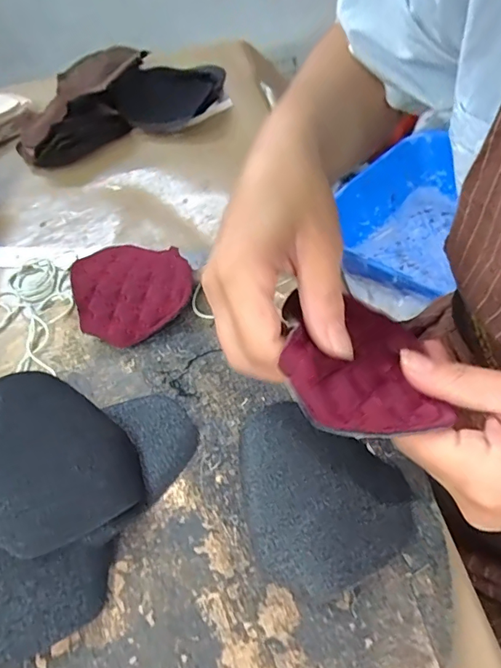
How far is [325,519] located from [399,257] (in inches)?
43.34

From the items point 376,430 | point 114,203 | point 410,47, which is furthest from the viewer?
point 114,203

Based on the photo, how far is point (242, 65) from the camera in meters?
0.685

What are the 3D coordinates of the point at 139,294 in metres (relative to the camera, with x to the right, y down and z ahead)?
(-0.082, -0.029, 0.353)

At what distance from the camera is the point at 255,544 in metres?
0.253

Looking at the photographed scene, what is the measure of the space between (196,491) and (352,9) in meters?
0.316

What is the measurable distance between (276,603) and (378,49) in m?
0.329

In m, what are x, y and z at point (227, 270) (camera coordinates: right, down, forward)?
(-0.010, -0.029, 0.216)

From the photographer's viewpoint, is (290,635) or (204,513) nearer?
(290,635)

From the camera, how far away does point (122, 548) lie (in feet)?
0.854

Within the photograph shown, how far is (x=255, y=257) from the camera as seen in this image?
0.213m

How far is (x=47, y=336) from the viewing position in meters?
0.352

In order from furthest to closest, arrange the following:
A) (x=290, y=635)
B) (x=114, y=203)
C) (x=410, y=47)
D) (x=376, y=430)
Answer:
(x=114, y=203), (x=410, y=47), (x=290, y=635), (x=376, y=430)

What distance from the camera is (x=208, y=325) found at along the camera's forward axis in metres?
0.346

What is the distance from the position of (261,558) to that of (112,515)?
8.2 centimetres

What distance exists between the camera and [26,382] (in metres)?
0.288

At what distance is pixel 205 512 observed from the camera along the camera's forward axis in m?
0.267

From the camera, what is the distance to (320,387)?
20.5cm

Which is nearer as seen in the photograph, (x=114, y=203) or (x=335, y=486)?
(x=335, y=486)

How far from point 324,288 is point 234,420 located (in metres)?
0.117

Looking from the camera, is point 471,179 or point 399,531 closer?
point 399,531

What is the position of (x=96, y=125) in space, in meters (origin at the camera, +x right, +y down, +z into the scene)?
(-0.159, -0.216, 0.493)

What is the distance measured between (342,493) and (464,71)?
236 mm
